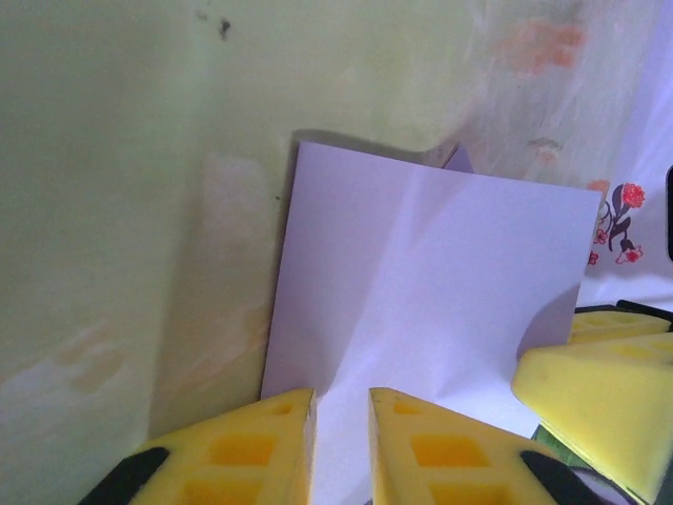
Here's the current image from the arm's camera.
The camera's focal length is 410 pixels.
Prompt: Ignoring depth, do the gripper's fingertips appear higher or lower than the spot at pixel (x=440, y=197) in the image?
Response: lower

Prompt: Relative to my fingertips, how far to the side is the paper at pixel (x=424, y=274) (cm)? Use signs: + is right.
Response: 2.2

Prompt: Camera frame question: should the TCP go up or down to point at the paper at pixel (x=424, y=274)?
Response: up

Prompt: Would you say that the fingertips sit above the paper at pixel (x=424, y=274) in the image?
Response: no

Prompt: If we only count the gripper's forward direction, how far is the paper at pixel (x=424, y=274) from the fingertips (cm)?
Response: 2.7

